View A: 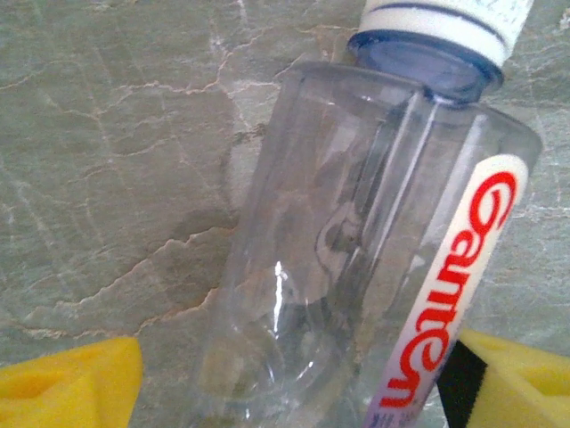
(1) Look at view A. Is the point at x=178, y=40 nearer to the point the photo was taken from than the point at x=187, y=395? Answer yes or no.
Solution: yes
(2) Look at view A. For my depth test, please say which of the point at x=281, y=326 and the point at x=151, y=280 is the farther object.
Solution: point at x=151, y=280
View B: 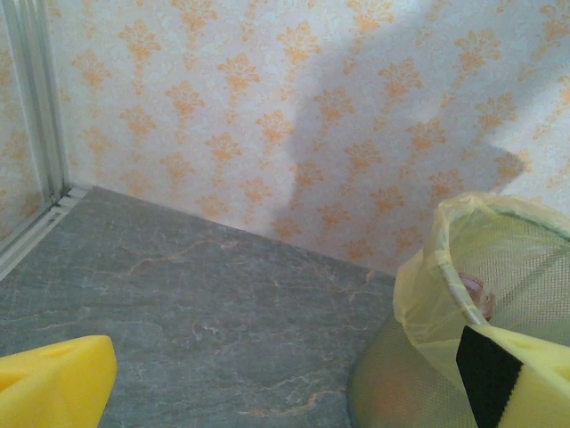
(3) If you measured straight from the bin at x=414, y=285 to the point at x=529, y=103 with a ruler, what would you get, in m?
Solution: 0.323
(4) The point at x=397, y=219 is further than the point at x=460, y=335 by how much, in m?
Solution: 0.344
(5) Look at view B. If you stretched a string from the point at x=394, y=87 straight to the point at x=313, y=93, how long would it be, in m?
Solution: 0.111
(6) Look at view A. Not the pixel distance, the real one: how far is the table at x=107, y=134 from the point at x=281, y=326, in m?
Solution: 0.081
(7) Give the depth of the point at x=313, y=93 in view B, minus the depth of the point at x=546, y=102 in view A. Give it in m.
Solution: 0.394
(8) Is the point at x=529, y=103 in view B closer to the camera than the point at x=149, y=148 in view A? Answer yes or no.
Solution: no
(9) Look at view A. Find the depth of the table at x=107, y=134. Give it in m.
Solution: 0.112
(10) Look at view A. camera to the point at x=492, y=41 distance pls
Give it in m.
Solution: 0.065
